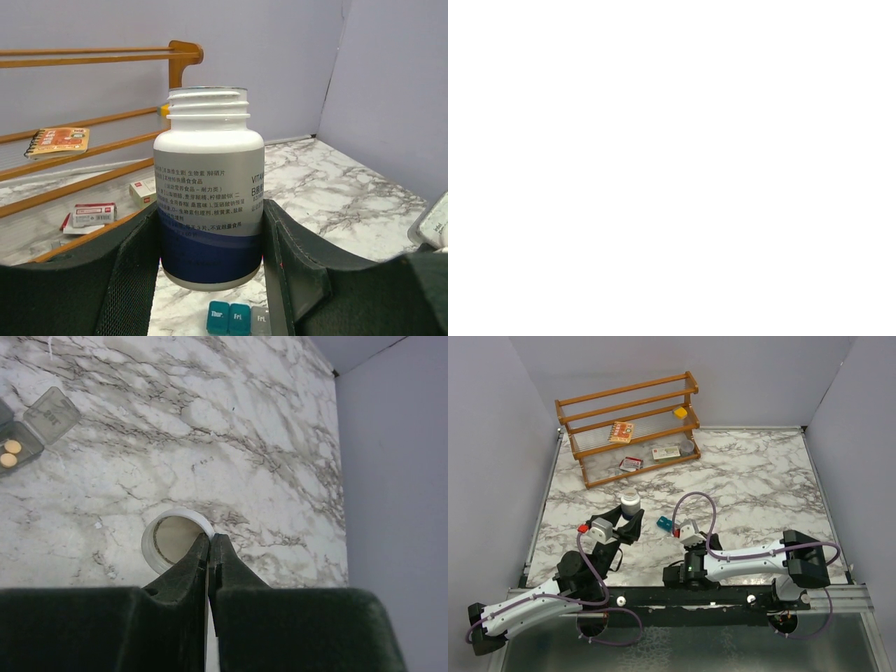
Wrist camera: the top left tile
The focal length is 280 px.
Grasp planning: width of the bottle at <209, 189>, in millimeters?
roughly 46 mm
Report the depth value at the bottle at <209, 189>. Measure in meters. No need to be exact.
roughly 0.11 m
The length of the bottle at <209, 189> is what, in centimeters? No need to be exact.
roughly 8 cm
